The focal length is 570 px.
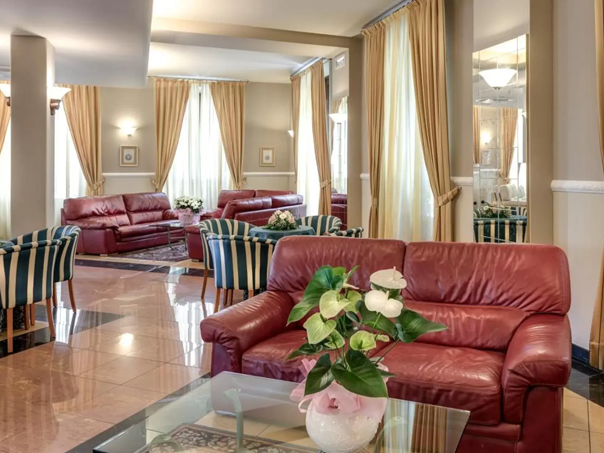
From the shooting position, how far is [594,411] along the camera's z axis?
10.1 feet

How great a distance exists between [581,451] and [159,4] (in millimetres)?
6326

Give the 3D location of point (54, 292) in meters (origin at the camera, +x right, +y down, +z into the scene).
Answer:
(-2.18, 0.59, 5.42)

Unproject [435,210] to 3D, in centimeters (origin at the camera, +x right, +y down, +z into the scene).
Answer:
(140, -17, 589)

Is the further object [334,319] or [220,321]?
[220,321]

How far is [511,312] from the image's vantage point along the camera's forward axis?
119 inches

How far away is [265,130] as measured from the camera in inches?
511

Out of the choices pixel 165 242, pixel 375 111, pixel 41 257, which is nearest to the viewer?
pixel 41 257

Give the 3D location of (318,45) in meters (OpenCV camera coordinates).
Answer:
(0.24, -2.56, 8.11)

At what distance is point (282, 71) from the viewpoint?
11.5m

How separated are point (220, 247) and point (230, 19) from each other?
11.5 ft

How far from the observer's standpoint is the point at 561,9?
13.3 feet

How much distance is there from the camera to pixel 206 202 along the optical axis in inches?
506

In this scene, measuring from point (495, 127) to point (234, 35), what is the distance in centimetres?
428

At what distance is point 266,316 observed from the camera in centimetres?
333

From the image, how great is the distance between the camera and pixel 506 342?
293cm

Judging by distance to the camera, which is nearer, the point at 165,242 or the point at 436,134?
the point at 436,134

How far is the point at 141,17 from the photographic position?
549 cm

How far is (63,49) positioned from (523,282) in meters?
6.09

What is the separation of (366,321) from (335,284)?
145 millimetres

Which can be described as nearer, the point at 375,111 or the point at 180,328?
the point at 180,328

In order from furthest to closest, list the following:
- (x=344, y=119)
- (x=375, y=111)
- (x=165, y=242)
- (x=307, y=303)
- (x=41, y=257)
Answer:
(x=165, y=242)
(x=344, y=119)
(x=375, y=111)
(x=41, y=257)
(x=307, y=303)

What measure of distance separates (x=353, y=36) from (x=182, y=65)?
14.0 ft
